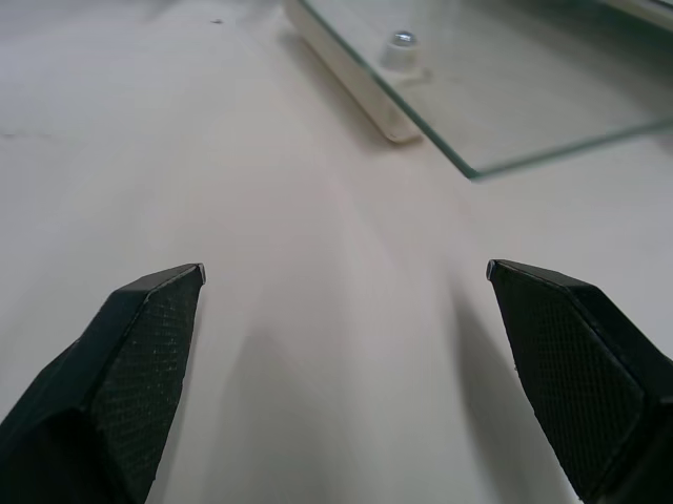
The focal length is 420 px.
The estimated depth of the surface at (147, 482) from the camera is 2.7 in.
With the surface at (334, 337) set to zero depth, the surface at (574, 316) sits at -1.6 in.
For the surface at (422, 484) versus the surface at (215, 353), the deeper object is the surface at (215, 353).
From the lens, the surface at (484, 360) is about 4.0 in away.
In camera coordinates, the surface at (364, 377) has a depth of 4.0 in.
